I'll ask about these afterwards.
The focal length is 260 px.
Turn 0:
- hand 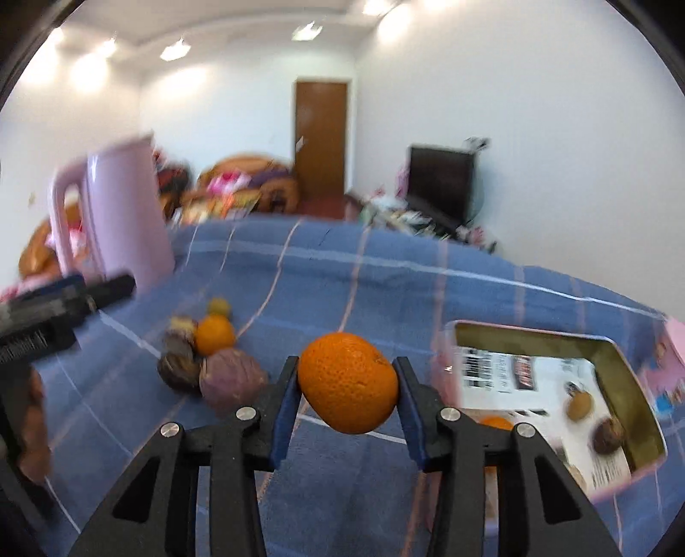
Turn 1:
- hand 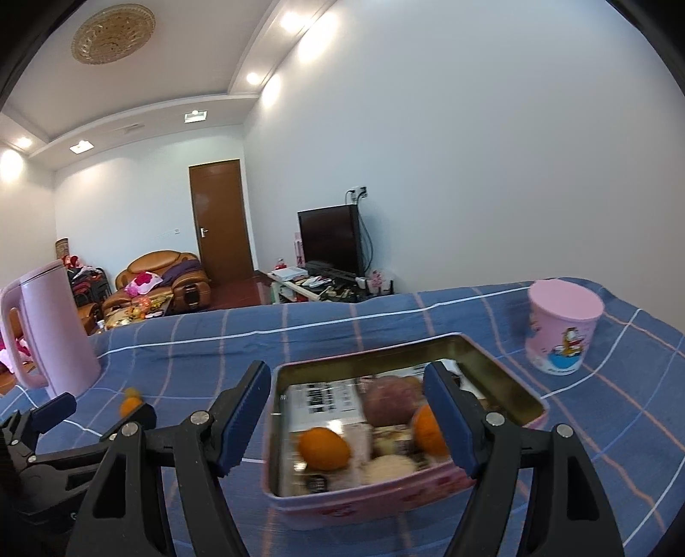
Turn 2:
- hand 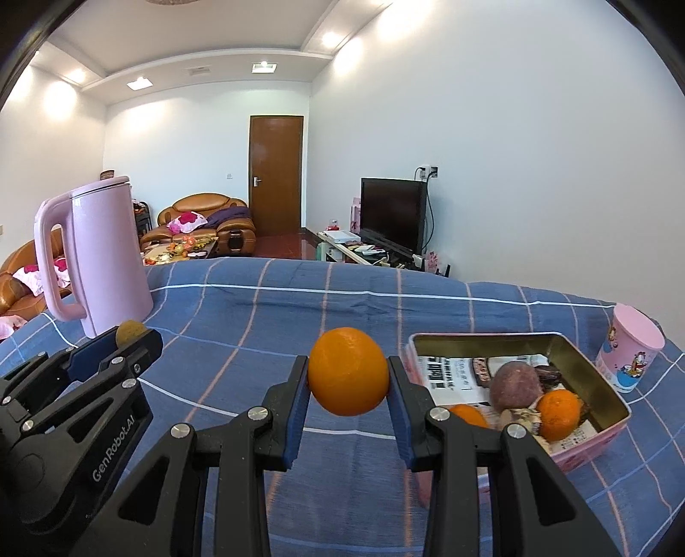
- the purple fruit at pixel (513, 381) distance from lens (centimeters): 17.5
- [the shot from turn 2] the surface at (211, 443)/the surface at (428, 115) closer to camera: surface at (211, 443)
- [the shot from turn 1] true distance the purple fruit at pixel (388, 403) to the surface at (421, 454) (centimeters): 5.1
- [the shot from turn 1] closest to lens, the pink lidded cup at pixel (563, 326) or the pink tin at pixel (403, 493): pink tin
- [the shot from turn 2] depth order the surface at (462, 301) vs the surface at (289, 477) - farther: surface at (462, 301)
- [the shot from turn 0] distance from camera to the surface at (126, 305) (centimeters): 25.9
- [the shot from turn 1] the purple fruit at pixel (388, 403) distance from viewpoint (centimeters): 18.9
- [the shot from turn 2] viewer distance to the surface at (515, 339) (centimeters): 23.7
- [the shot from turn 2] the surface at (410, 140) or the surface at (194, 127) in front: surface at (410, 140)
